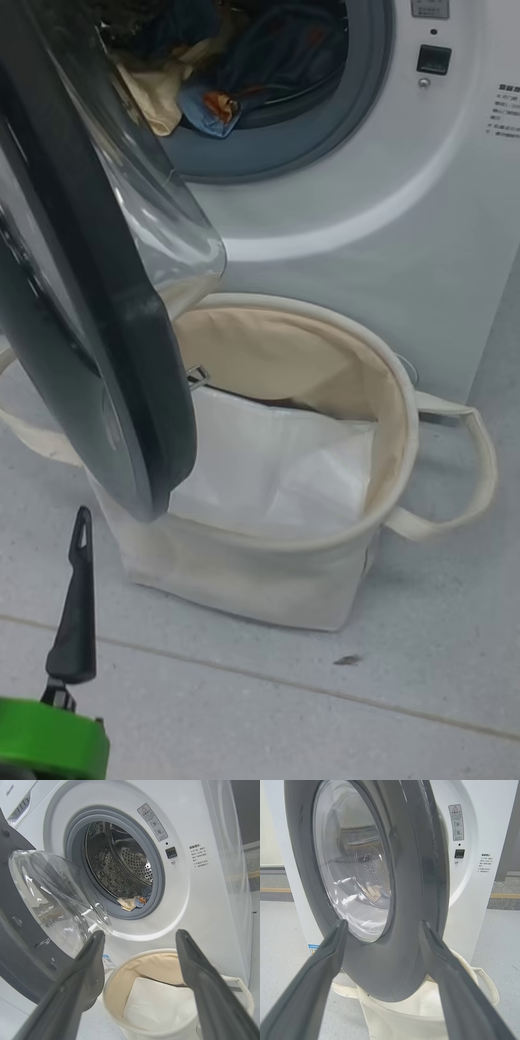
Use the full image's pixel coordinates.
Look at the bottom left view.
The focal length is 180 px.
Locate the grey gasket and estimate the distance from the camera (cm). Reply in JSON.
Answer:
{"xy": [141, 914], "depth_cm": 58.4}

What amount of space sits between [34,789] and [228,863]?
55.2cm

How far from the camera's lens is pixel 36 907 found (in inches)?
12.81

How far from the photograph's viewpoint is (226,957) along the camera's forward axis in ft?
1.580

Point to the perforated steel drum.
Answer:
(123, 867)

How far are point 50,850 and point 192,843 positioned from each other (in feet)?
1.514

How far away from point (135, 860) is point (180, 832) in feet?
1.687

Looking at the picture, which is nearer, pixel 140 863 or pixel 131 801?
pixel 131 801

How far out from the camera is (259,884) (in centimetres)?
90.4

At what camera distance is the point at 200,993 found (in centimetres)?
7.3

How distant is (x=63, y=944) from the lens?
34.4 centimetres

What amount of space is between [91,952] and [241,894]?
56.4cm

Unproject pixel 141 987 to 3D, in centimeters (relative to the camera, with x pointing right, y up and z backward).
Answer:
(3.9, -26.1, -59.6)

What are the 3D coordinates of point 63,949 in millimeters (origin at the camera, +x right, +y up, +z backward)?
(-121, -72, -333)

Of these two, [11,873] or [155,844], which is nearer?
[11,873]

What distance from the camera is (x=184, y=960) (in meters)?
0.087

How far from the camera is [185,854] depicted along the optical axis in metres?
0.374

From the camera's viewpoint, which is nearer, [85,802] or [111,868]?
[85,802]

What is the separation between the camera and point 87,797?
0.435m
